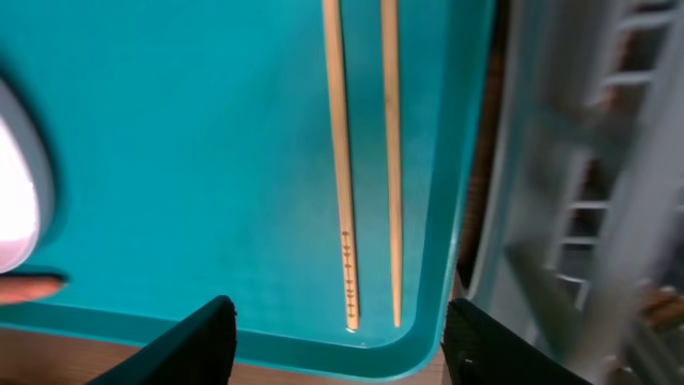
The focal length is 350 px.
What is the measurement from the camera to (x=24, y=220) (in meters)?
0.222

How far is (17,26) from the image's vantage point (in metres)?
0.170

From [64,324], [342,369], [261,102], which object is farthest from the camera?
[64,324]

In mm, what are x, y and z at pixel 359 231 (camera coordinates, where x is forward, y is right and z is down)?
(188, 11, 22)

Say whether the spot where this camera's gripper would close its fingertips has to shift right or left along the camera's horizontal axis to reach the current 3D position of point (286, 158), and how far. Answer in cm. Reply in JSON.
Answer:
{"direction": "left", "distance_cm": 2.6}

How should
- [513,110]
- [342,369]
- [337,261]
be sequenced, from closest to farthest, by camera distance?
[513,110] < [337,261] < [342,369]

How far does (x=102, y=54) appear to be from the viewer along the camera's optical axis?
0.169 meters

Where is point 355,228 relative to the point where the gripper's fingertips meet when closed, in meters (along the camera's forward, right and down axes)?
(0.093, 0.009, -0.015)

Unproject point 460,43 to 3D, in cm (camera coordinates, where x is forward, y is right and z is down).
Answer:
(13.6, 4.8, -5.8)

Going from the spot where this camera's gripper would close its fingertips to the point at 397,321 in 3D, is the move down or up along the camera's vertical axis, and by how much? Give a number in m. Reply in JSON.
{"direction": "down", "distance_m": 0.045}

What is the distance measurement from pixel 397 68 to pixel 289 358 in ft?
0.650

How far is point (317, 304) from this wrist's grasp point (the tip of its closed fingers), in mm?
129

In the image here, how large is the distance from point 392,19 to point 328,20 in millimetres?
26

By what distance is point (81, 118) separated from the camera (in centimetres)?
18.7

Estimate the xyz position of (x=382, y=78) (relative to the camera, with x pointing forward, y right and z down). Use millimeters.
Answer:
(151, 19, -49)

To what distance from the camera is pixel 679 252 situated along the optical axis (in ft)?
0.504

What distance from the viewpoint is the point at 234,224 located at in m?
0.201

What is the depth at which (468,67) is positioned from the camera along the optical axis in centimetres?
13.6

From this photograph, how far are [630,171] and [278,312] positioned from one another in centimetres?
20.2

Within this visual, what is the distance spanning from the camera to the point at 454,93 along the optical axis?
0.474 ft

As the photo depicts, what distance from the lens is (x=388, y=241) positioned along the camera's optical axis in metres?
0.187

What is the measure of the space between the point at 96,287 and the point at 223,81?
0.635 ft

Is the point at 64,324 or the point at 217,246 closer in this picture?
the point at 217,246

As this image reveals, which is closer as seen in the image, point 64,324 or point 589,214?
point 589,214

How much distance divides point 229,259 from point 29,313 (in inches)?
7.62

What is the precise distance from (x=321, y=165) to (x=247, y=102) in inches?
1.84
